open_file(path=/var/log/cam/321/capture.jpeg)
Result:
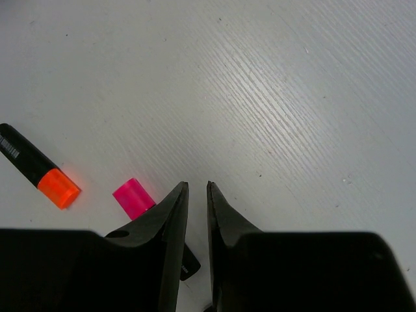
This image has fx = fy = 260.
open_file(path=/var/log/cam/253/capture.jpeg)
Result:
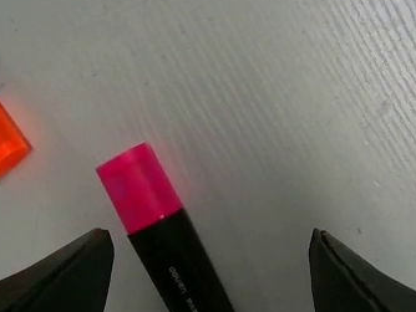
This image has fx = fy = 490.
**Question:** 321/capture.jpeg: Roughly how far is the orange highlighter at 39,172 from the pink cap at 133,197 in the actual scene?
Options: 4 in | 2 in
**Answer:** 4 in

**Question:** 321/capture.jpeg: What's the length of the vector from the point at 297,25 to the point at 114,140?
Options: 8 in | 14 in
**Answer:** 8 in

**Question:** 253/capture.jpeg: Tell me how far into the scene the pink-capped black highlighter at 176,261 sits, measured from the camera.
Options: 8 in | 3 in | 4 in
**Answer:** 8 in

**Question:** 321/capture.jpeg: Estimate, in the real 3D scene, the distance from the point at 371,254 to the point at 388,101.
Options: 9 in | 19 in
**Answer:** 9 in

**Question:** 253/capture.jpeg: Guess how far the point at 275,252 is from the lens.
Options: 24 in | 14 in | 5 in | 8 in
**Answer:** 8 in

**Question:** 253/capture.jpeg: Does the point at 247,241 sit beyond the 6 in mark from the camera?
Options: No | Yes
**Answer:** Yes

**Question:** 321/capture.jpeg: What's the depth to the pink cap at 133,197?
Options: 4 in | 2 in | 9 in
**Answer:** 9 in

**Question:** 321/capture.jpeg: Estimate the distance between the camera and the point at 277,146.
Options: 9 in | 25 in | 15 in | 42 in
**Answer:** 9 in

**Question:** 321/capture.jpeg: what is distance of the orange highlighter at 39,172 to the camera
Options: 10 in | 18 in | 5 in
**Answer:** 10 in

